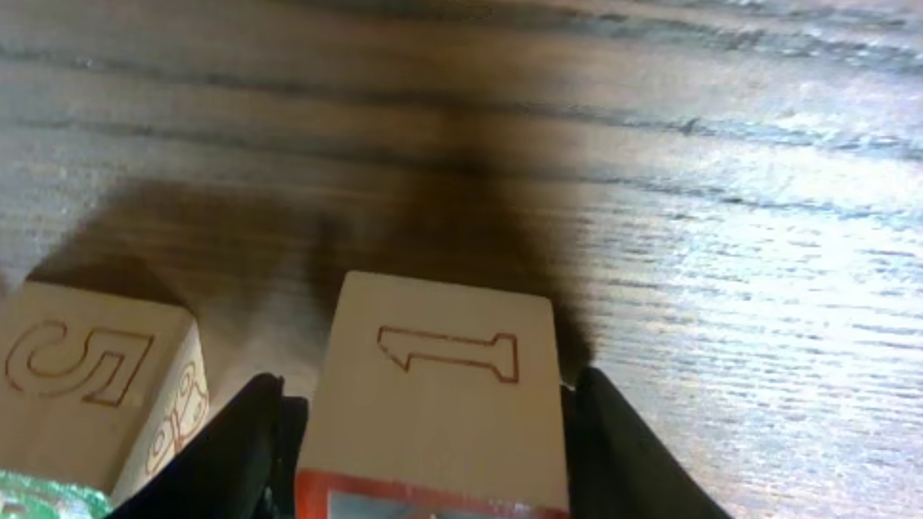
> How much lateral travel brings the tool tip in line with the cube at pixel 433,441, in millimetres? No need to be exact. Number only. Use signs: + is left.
-6
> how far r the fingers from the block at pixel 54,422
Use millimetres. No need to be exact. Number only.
46
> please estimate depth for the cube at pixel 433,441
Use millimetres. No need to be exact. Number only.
69
